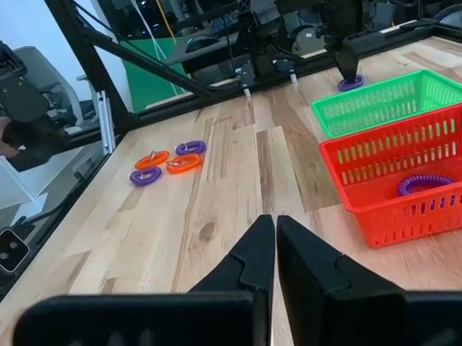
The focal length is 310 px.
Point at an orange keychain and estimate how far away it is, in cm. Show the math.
Position in the image: (157, 158)
Edges: (135, 168), (167, 152)
Size in the image = √((167 − 135)² + (168 − 152)²) = 36 px
Physical size ≈ 6.3 cm
Depth = focal length × physical size / size in the image = 310 × 6.3 / 36 = 54.2 cm
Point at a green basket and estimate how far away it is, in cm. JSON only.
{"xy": [392, 100], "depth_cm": 39.8}
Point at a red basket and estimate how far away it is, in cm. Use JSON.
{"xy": [458, 142], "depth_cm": 31.7}
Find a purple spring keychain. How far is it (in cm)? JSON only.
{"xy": [145, 176], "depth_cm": 51.6}
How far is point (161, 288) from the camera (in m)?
0.304
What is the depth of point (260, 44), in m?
0.658
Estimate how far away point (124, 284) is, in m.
0.324
